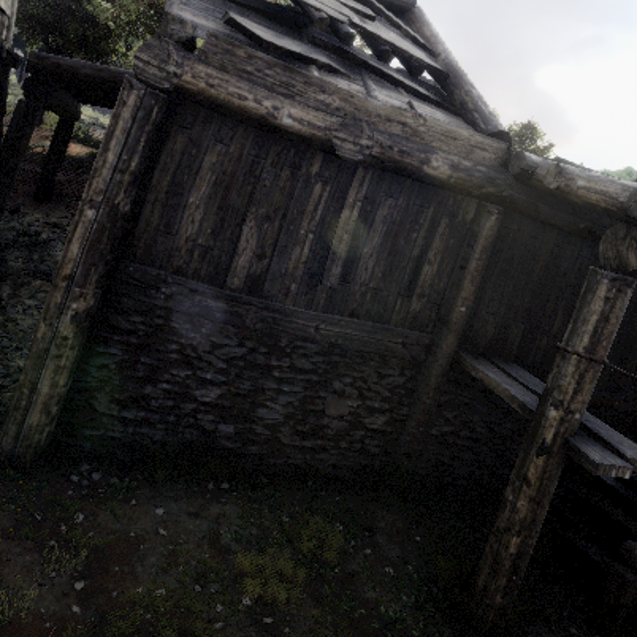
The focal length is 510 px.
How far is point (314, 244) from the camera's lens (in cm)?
657

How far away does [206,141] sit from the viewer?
584 centimetres

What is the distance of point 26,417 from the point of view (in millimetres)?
5665

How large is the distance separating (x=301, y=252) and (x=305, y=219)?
432 mm

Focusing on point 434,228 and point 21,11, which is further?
point 21,11

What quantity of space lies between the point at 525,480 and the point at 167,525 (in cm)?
394

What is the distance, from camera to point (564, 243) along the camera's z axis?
25.6 feet

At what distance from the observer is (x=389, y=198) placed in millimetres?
6769

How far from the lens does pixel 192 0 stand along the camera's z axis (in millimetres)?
6376

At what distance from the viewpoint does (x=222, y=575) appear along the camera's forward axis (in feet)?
17.8

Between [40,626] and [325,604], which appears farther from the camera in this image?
[325,604]

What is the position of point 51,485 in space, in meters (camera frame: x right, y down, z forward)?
(-3.04, 1.87, 5.77)

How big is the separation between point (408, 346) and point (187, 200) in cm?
367

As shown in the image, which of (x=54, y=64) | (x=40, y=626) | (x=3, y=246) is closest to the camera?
(x=40, y=626)

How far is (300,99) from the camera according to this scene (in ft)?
19.7

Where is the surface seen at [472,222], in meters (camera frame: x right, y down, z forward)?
(2.17, -1.39, 7.24)

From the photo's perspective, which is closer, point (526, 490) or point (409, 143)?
point (526, 490)

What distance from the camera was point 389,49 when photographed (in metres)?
7.47

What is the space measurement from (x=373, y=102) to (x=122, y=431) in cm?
527

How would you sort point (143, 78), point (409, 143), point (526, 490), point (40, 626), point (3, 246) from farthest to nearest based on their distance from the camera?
1. point (3, 246)
2. point (409, 143)
3. point (526, 490)
4. point (143, 78)
5. point (40, 626)

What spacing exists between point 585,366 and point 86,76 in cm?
953

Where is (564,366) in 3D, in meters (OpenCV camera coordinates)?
(2.57, 0.47, 5.60)

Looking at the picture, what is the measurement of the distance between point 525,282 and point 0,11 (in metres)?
11.4
